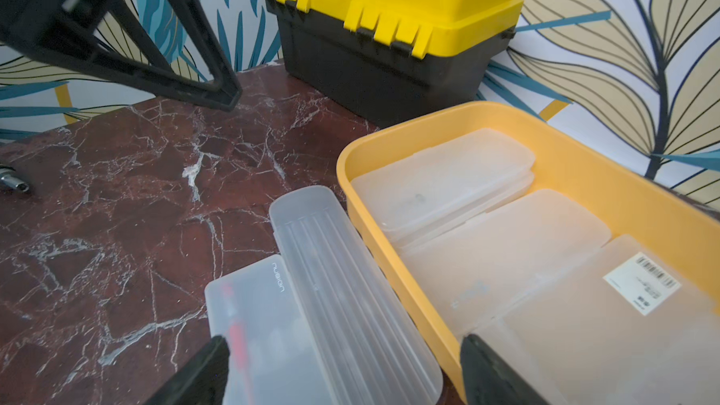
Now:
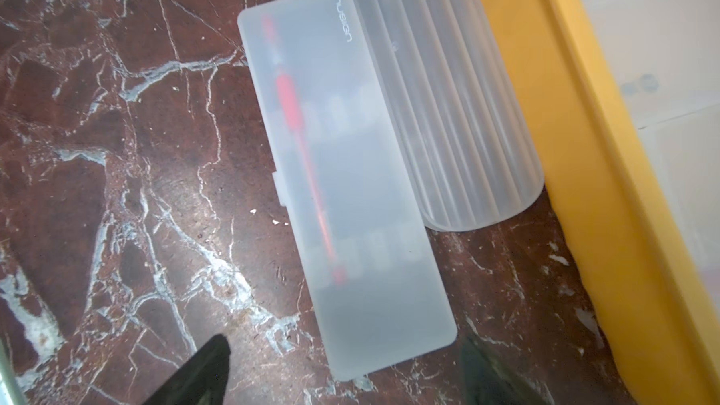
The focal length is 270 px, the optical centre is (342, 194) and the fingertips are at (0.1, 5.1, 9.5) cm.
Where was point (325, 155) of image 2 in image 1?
[266, 386]
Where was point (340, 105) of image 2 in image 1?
[278, 338]
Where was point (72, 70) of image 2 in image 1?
[63, 345]
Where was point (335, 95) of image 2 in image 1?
[275, 330]
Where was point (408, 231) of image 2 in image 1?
out of view
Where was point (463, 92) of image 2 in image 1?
[369, 312]
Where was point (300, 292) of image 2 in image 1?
out of view
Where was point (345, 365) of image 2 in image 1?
out of view
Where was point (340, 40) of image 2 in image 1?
[277, 291]
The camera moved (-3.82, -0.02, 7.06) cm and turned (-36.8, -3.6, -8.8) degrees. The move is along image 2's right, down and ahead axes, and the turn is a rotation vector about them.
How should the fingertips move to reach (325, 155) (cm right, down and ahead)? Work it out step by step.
Match in image 1: (266, 386)
Lens distortion: small
With the camera's turn undone = (266, 386) rotated by (36.8, 3.6, 8.8) degrees = (285, 177)
Parallax in x = 285 - 325 = -40 px
Pixels from centre = 285 - 342 = -57 px
Depth = (focal length * move right - pixels from centre * move ahead) / parallax = (270 * (-3.82) - (-57) * 7.06) / (-40) = (-1031.4 - (-402.42)) / (-40) = -628.98 / (-40) = 15.7 cm
Right of the camera: about -1.0 cm
Down from the camera: about -2.1 cm
Offset = (right, down, depth) - fingertips = (-1.0, -2.1, 15.7) - (0.1, 5.1, 9.5) = (-1.1, -7.2, 6.2) cm
Is that point where the fingertips would close? no
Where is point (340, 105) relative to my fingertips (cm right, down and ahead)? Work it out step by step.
Match in image 1: (278, 338)
Lens distortion: small
With the camera's turn undone = (278, 338) rotated by (36.8, 3.6, 8.8) degrees = (295, 144)
Parallax in x = 295 - 340 = -45 px
Pixels from centre = 295 - 342 = -47 px
Depth = (focal length * move right - pixels from centre * move ahead) / parallax = (270 * (-3.82) - (-47) * 7.06) / (-45) = (-1031.4 - (-331.82)) / (-45) = -699.58 / (-45) = 15.5 cm
Right of the camera: about -0.1 cm
Down from the camera: about -4.8 cm
Offset = (right, down, depth) - fingertips = (-0.1, -4.8, 15.5) - (0.1, 5.1, 9.5) = (-0.2, -9.9, 6.0) cm
Is that point where the fingertips would close? no
